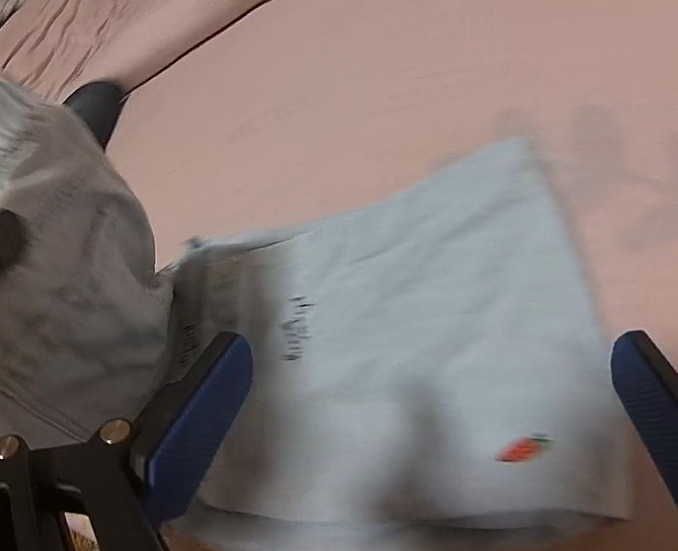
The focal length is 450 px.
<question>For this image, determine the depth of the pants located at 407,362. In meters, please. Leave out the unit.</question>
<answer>0.215</answer>
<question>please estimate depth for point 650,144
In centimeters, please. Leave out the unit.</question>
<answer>18.9</answer>
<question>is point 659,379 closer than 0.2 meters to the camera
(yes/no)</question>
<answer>yes</answer>
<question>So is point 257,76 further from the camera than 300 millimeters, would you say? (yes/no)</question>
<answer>yes</answer>
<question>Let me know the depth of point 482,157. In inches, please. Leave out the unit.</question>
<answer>9.6</answer>
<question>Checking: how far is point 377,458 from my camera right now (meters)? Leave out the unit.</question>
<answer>0.200</answer>
